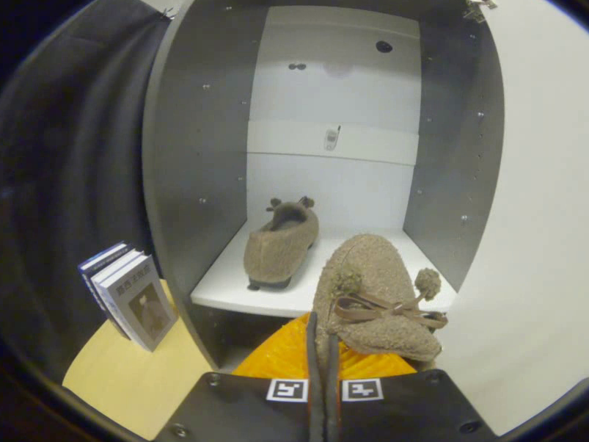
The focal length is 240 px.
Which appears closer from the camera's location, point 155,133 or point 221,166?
point 155,133

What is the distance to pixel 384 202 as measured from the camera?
0.478m

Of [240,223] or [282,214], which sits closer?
[282,214]

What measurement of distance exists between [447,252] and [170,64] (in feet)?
1.427

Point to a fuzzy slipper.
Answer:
(375, 291)

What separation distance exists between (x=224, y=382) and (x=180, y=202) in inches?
8.54

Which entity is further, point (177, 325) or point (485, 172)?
point (177, 325)

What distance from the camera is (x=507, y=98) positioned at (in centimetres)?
13.8

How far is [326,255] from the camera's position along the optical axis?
36.7cm

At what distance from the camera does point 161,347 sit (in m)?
0.454

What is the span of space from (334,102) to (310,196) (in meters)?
0.226

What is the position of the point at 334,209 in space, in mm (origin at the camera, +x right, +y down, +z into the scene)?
(83, -27, 495)

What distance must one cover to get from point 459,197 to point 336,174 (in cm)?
25.0

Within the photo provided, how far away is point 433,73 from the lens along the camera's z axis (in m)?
0.315

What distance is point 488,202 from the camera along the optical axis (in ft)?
0.681

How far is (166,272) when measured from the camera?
0.733 feet

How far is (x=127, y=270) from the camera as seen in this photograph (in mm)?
397

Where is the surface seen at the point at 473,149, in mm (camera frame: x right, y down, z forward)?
(228, -108, 235)
